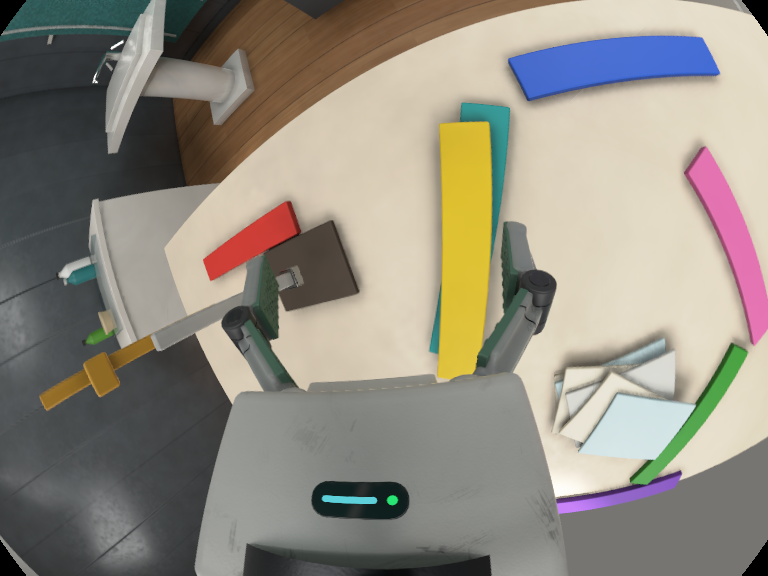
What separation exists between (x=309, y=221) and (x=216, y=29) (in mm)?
2257

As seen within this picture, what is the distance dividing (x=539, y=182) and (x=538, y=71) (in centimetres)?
10.6

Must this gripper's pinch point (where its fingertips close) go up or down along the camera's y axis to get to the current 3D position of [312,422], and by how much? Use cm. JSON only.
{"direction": "down", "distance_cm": 5.0}

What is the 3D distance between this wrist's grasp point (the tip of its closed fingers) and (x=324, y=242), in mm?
172

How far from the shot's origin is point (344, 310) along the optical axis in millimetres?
346

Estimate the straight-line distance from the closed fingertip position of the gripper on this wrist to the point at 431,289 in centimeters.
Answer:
14.2

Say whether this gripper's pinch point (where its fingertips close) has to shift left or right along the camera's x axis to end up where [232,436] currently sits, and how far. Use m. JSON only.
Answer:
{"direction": "left", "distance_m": 0.037}

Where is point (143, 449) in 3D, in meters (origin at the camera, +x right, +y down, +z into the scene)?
(-1.442, 0.968, 1.004)

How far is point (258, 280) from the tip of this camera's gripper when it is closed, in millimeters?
71

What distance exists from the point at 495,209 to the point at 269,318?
20.3 cm

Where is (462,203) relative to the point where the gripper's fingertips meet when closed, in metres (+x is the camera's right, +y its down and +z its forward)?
(0.069, -0.054, 0.069)

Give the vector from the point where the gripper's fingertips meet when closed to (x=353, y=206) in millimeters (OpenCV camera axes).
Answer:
(-33, -70, 138)

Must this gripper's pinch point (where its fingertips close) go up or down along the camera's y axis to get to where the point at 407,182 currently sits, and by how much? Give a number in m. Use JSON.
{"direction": "up", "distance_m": 0.085}

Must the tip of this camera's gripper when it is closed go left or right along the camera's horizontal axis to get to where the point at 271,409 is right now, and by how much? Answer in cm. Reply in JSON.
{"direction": "left", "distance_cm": 2.7}

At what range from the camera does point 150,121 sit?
52.16 inches

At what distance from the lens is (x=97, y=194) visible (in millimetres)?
1006

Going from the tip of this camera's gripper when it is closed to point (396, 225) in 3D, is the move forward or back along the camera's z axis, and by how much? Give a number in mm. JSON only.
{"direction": "forward", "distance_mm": 125}

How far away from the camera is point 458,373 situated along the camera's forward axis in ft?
0.924

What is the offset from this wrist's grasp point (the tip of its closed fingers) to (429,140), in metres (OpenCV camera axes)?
(0.044, -0.122, 0.081)

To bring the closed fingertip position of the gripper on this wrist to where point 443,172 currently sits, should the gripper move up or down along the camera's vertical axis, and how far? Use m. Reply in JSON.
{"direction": "up", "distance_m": 0.081}
